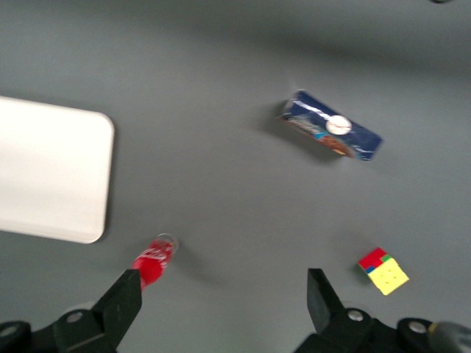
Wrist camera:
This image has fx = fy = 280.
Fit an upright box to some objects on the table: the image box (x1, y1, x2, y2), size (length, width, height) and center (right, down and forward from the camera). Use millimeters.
1. blue snack box: [281, 90, 383, 160]; [157, 47, 127]; [153, -85, 497] mm

